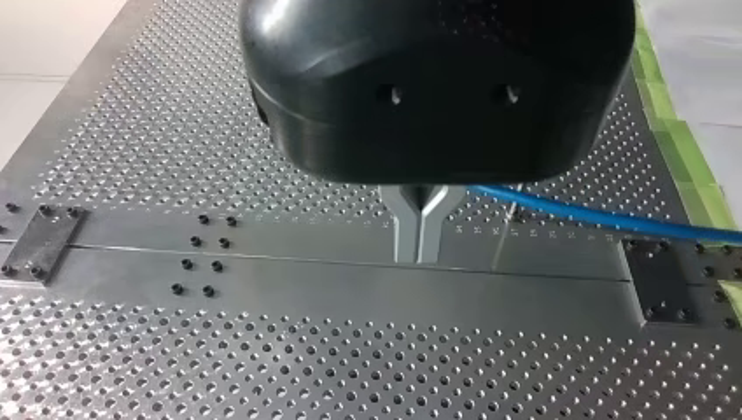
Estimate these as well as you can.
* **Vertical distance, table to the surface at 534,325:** 0 cm.
